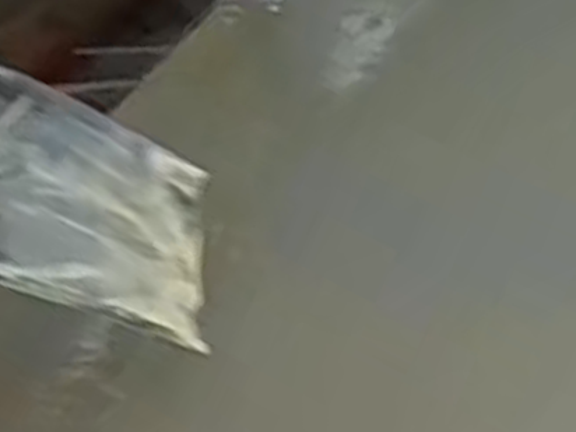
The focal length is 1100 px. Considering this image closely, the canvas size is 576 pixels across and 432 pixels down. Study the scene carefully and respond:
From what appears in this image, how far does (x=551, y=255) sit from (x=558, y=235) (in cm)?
1.1

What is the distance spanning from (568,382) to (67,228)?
13.06 inches

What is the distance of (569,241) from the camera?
0.599 m

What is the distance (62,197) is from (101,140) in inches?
1.17

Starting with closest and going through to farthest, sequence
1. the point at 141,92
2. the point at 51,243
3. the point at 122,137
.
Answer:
the point at 51,243 < the point at 122,137 < the point at 141,92

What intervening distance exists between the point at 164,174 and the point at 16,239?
9.0 cm

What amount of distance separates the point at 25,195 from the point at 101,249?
36 mm

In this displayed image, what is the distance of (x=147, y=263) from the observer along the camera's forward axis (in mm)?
399

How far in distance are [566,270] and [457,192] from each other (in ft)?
0.238

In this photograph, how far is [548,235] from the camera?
1.966ft

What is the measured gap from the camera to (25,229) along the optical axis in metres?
0.352

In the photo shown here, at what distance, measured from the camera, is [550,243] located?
59.9 cm

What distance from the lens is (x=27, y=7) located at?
1.396 metres

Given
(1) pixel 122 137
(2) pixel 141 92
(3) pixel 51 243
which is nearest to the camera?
(3) pixel 51 243

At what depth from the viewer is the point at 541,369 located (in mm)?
593

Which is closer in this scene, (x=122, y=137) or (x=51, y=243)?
(x=51, y=243)

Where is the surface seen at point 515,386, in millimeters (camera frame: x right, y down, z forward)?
(122, 92, 590)

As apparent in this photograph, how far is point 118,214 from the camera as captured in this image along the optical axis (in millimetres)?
394

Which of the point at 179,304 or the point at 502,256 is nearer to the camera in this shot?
the point at 179,304

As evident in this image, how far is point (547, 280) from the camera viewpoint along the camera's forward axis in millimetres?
597

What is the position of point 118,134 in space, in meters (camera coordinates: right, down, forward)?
(-0.062, -0.030, 0.406)

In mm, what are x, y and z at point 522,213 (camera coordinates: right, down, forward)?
(128, -1, 601)
